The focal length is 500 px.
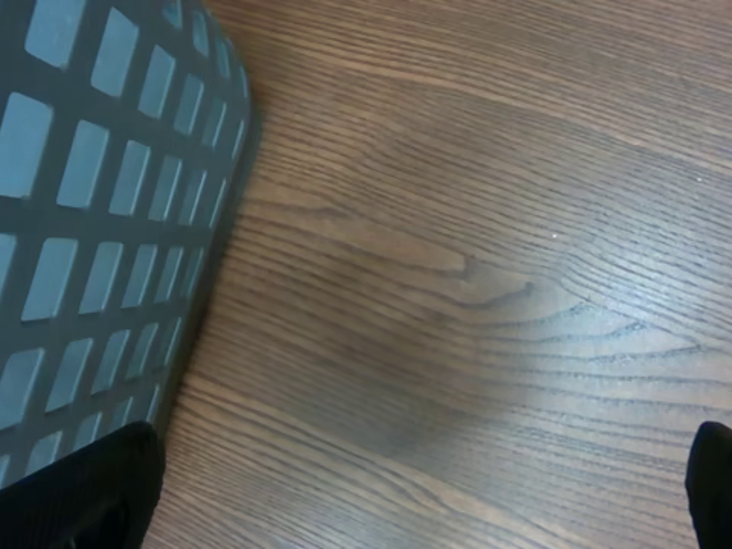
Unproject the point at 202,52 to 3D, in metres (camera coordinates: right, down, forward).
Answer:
(-0.065, -0.089, 0.206)

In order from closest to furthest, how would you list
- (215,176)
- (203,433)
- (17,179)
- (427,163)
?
(17,179)
(215,176)
(427,163)
(203,433)

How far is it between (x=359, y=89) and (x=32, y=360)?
8.25 inches

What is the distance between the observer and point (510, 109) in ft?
0.89

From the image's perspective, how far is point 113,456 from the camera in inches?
3.33

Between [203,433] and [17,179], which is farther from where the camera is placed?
[203,433]

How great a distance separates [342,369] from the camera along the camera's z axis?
0.29m

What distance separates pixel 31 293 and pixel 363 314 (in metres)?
0.16

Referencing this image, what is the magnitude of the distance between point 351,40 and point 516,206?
0.450ft

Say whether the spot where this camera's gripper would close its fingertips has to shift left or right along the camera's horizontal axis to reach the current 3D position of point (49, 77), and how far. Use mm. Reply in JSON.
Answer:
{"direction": "left", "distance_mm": 92}

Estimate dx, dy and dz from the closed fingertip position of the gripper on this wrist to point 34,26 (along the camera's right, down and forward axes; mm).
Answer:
(-91, -96, 37)

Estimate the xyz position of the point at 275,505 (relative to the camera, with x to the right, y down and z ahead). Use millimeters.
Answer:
(-53, 136, 297)

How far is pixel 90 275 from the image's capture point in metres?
0.18

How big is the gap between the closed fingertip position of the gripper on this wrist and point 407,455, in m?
0.20

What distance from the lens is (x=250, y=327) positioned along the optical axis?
0.30 m

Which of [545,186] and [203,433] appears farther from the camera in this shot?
[203,433]

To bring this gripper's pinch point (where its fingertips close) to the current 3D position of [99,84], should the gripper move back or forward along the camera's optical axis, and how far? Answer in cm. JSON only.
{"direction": "forward", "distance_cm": 6.2}

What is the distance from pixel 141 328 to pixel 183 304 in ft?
0.12

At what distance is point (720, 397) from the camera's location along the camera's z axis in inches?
9.62

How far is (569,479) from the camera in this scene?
0.26m

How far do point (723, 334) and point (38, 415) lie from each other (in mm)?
308

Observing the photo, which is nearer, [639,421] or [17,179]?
[17,179]

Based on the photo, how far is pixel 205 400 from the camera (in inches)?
12.09

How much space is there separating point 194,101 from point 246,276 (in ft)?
0.39

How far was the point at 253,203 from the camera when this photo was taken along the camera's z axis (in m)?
0.30

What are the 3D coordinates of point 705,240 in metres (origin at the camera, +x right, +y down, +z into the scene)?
(0.182, -0.019, 0.247)

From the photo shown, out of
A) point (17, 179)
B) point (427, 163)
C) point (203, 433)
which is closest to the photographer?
point (17, 179)
